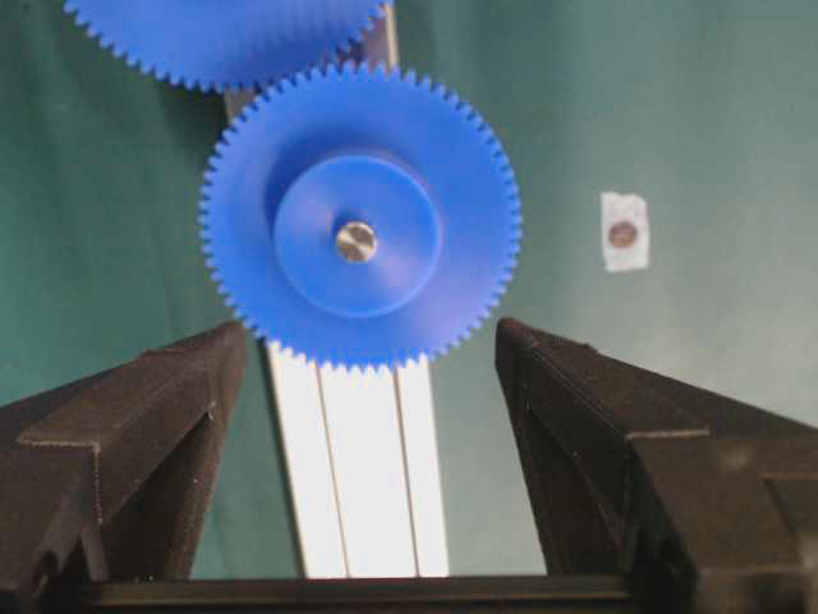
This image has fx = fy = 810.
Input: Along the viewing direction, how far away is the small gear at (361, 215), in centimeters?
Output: 21.2 centimeters.
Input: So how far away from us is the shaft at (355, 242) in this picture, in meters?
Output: 0.211 meters.
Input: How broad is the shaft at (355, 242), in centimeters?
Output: 1.0 centimeters.
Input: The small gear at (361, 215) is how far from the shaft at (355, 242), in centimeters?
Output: 0.7 centimeters.
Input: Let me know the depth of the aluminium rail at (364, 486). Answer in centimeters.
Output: 36.6 centimeters.
